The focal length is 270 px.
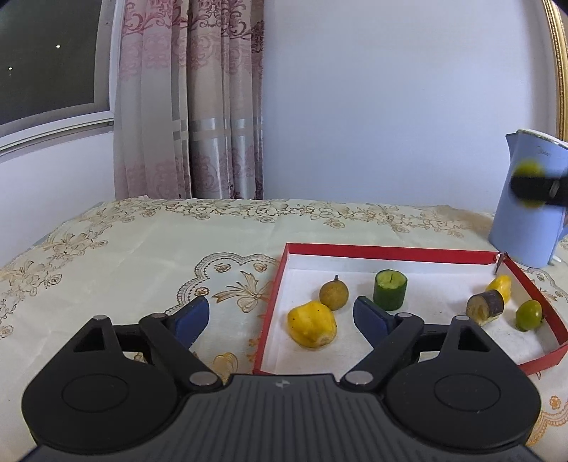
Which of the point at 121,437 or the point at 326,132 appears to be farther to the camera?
the point at 326,132

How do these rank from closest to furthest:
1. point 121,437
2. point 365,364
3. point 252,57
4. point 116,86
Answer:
point 121,437
point 365,364
point 116,86
point 252,57

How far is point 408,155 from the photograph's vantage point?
0.98 metres

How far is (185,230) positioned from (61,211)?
23.12 inches

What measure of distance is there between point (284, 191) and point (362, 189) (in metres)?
0.38

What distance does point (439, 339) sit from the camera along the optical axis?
0.08 m

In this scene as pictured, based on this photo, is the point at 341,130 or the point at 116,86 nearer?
the point at 116,86

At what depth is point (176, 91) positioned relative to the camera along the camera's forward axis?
0.70 metres

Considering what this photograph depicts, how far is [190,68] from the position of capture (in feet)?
2.29

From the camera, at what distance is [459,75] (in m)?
0.74

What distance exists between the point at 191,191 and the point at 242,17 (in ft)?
2.40

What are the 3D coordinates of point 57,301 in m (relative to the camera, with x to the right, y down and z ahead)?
(-0.286, 0.083, 0.241)

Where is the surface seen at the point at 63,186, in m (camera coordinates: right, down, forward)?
(-0.702, -0.160, 0.625)

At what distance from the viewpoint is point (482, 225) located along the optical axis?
467 millimetres

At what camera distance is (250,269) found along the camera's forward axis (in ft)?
1.09

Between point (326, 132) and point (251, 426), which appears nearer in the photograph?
point (251, 426)

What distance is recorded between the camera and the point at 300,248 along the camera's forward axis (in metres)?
0.32

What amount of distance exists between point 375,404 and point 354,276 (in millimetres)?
269

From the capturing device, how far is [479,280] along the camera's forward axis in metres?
0.29

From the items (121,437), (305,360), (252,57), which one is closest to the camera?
(121,437)

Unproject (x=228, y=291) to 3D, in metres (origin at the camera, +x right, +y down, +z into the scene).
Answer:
(-0.060, 0.062, 0.290)

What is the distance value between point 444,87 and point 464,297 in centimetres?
96.3

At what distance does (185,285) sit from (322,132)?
3.294 ft
